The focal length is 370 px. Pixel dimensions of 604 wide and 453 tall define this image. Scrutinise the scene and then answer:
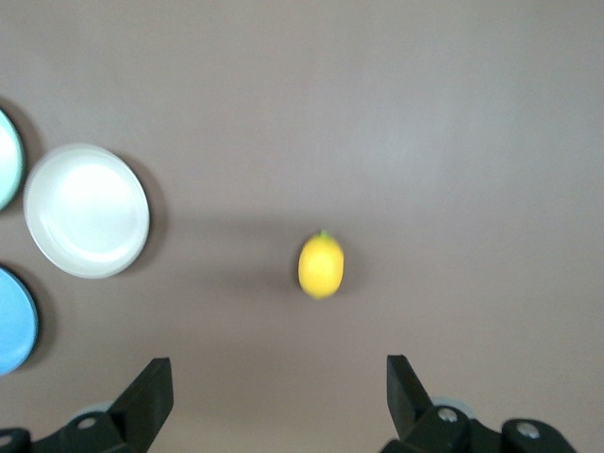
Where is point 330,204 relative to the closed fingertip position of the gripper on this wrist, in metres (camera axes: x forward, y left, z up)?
(0.347, -0.048, 0.093)

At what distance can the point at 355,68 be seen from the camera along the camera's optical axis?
47.6 centimetres

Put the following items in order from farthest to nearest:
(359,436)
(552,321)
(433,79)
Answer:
(359,436) > (552,321) > (433,79)

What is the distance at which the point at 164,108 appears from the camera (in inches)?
20.12

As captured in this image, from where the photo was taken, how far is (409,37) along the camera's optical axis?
0.46 meters

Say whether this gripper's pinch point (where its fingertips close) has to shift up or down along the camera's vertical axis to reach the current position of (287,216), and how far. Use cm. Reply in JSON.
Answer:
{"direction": "up", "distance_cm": 7.6}

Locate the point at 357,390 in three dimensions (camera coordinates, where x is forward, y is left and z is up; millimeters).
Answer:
(556, -81, -248)

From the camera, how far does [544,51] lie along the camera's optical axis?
0.45 m

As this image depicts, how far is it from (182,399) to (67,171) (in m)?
0.40

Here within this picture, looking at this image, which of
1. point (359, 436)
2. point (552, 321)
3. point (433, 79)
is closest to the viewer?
point (433, 79)

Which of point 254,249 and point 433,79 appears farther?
point 254,249

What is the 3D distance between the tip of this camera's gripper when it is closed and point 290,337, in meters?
0.40

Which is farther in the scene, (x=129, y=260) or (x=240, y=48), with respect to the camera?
(x=129, y=260)

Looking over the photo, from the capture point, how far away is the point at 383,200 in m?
0.50

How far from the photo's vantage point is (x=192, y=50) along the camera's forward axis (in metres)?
0.49

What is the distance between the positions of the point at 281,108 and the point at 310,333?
12.92 inches

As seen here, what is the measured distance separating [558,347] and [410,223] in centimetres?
27.8

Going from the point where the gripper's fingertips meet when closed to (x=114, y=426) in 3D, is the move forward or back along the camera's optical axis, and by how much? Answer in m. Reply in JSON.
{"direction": "back", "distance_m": 0.058}

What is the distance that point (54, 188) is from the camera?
1.771 feet

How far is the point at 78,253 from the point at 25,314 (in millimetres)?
139

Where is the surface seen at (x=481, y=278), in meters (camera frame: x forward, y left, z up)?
(0.507, -0.248, -0.071)

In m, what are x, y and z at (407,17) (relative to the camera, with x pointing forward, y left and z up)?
(0.458, -0.130, 0.266)

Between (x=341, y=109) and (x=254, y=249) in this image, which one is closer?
(x=341, y=109)

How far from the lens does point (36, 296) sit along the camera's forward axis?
585 millimetres

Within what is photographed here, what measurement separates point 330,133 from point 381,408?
416 mm

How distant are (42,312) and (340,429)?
51.5 cm

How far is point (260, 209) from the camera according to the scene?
52.3 centimetres
